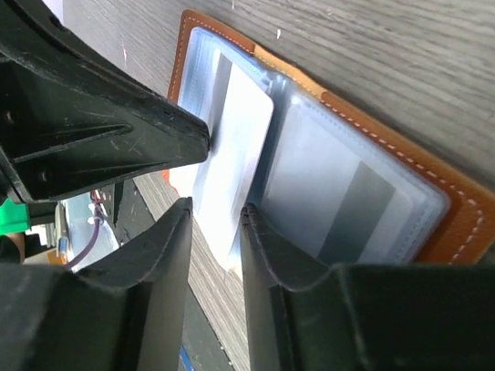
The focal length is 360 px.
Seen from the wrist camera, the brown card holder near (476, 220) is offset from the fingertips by 59 millimeters right.
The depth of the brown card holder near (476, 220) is 78 millimeters.
